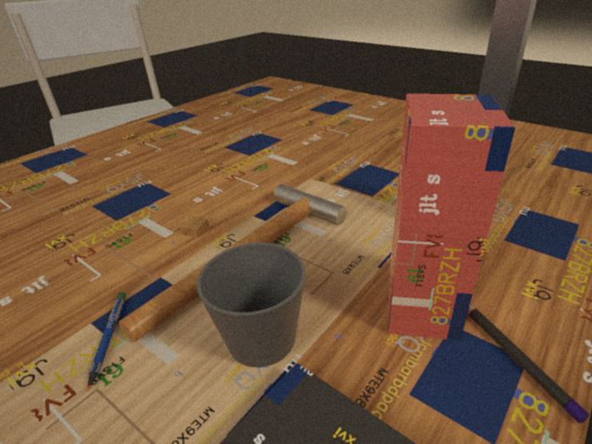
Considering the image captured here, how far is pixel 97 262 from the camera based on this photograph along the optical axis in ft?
1.64

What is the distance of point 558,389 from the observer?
307mm

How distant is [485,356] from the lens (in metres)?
0.35

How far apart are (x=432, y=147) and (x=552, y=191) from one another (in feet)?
1.39

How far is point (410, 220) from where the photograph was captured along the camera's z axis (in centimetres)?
30.3

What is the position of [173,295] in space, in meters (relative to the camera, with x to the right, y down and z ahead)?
(-0.123, 0.074, 0.409)

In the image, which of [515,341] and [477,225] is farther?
[515,341]

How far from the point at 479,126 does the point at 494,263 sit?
0.827 feet

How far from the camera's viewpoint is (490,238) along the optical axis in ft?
1.61

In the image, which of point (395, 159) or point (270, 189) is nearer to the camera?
point (270, 189)

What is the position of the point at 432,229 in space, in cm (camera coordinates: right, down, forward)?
(10.6, 0.6, 30.4)

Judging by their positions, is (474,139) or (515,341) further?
(515,341)

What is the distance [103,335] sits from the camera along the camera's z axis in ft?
1.29

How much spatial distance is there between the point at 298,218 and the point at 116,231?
0.25m

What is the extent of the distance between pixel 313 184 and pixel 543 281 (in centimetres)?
34.7

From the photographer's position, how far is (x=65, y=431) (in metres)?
0.32

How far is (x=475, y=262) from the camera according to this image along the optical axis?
1.027 feet
